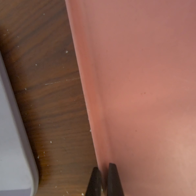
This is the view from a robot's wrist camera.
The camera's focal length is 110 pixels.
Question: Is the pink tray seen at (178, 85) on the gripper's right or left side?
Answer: right

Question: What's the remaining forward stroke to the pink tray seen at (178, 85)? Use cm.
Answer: 1.0

